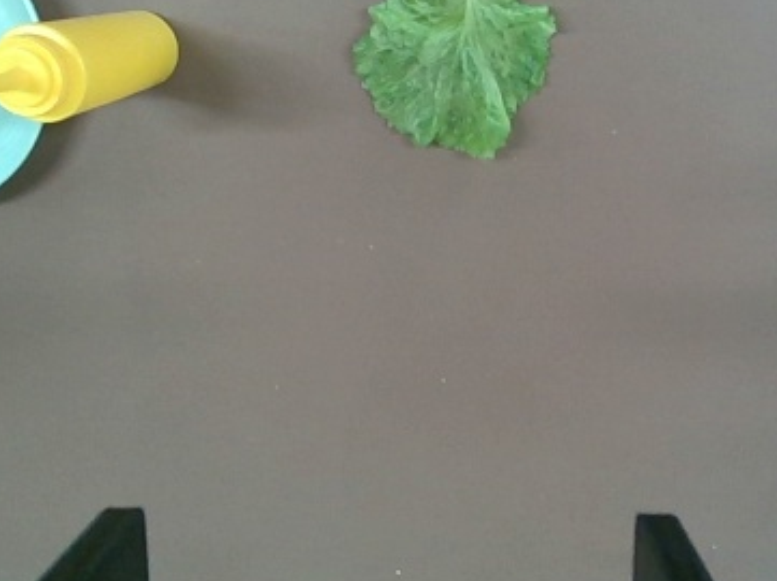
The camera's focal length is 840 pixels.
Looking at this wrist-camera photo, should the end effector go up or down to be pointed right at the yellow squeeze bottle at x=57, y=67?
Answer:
up
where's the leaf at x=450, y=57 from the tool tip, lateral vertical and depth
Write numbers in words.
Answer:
right by one centimetre, then up by thirteen centimetres, then forward by thirty-seven centimetres
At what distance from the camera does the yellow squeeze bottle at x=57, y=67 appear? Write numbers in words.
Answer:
thirty-nine centimetres
